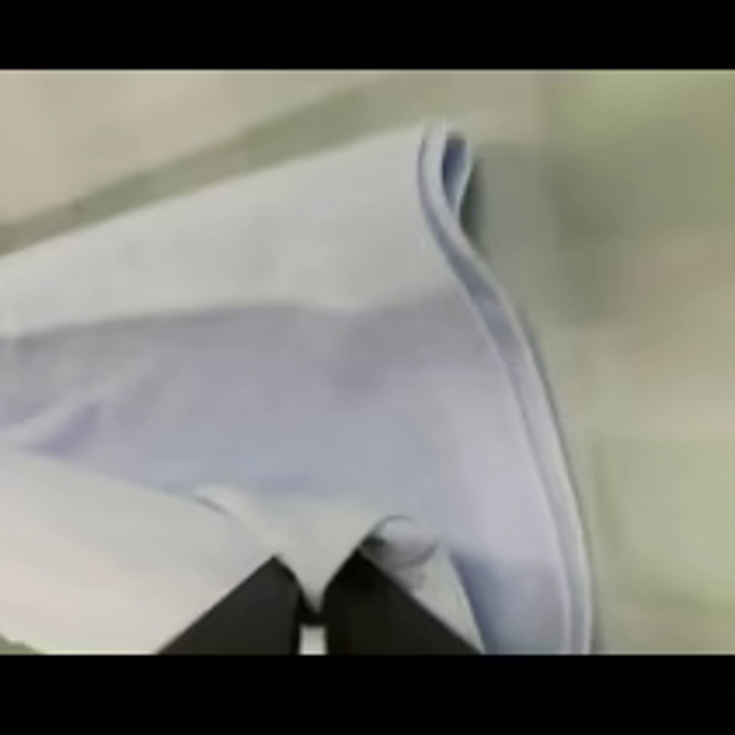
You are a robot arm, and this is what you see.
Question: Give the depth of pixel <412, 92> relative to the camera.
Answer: It's 7.6 in away.

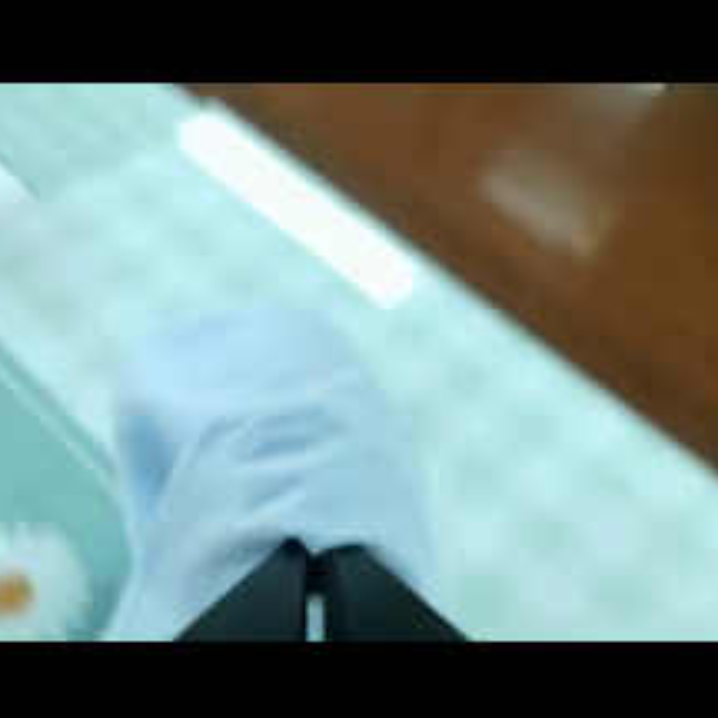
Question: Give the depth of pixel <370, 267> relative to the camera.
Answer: It's 31.2 in away.

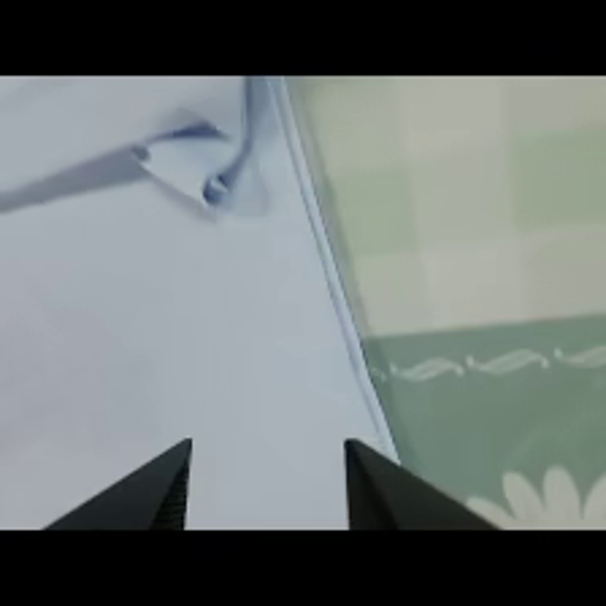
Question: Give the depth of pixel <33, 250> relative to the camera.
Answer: It's 14.7 in away.

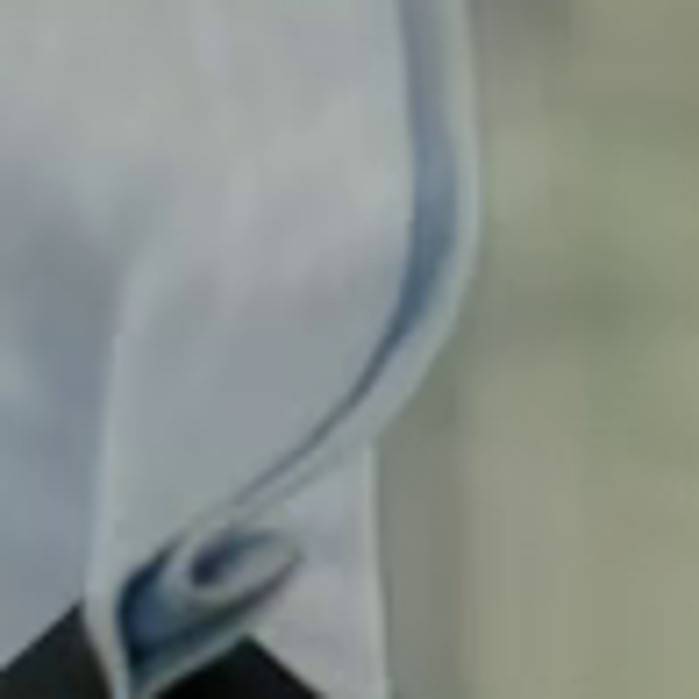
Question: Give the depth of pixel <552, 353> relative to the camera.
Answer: It's 7.0 in away.

